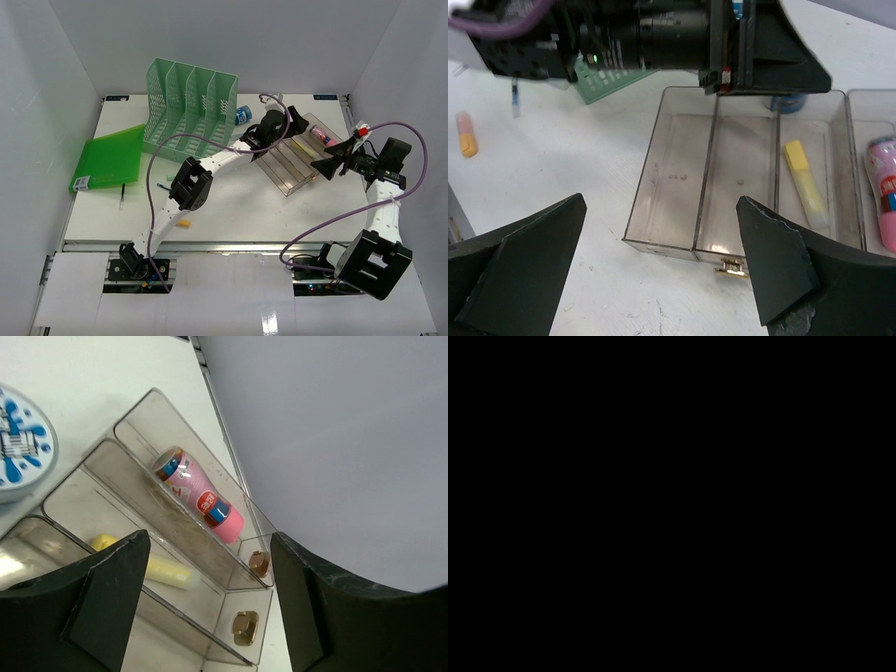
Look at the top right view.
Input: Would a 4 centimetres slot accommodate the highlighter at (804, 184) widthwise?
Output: yes
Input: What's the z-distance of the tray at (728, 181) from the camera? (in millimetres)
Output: about 375 millimetres
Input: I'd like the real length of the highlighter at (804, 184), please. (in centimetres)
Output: about 11.7 centimetres
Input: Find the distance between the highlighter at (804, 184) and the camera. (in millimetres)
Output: about 345 millimetres
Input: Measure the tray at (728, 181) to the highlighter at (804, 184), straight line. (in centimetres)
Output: about 9.5 centimetres
